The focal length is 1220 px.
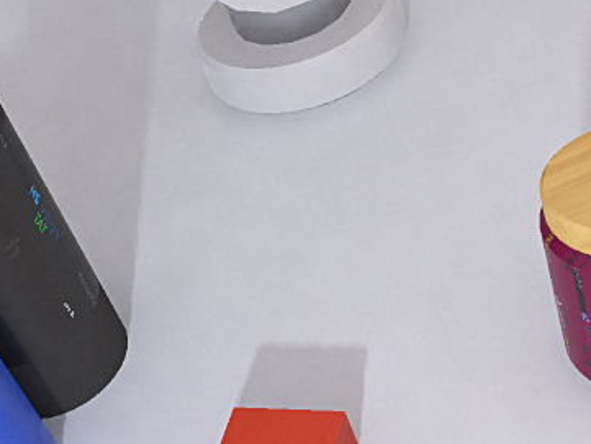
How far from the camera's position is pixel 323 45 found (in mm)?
730

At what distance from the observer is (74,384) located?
0.607m

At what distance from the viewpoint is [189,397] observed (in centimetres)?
59.9

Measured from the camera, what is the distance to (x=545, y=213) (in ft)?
1.594

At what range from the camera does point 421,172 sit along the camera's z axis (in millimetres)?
673

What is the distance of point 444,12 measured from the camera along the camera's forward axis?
2.569ft

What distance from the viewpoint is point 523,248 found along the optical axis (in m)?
0.608
